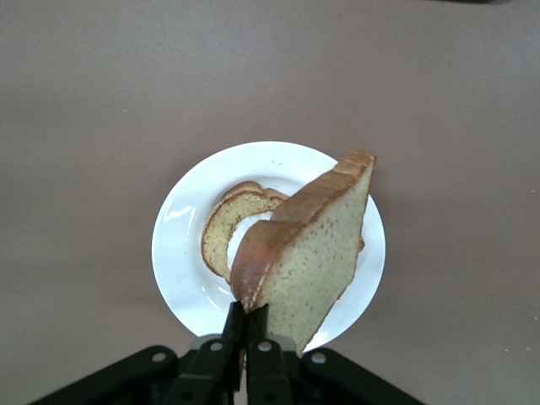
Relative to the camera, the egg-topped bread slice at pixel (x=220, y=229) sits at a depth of thirty-two centimetres.
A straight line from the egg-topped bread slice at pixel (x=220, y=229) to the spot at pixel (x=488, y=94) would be thirty centimetres long.
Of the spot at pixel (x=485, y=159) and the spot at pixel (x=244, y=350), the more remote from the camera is the spot at pixel (x=485, y=159).
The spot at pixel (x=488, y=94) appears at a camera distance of thirty-two centimetres.
